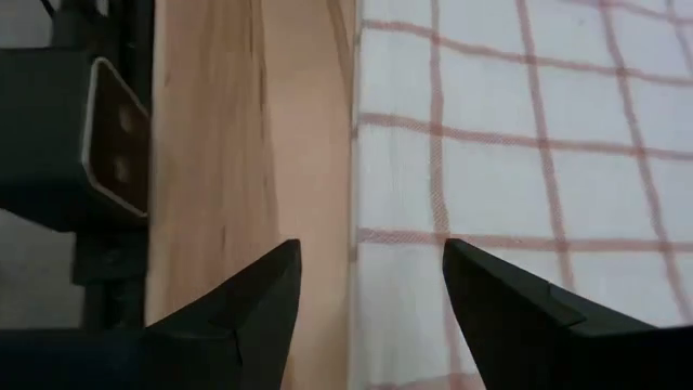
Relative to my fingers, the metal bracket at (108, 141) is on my left.
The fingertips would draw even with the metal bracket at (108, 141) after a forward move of 12 mm.
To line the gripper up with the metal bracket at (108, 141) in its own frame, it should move 84 mm left and 33 mm up.
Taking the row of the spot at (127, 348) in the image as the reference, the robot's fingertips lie above it.
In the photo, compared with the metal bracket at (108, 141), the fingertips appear lower.
